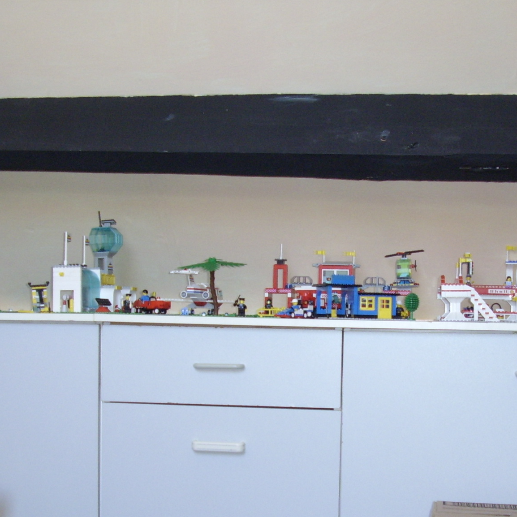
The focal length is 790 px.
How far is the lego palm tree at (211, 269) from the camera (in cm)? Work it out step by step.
Edge pixels: (181, 266), (217, 315)
Physical size ≈ 14.1 cm
Size in pixels = √((217 − 181)² + (315 − 266)²) = 61 px
Depth = focal length × physical size / size in pixels = 790 × 14.1 / 61 = 182.6 cm
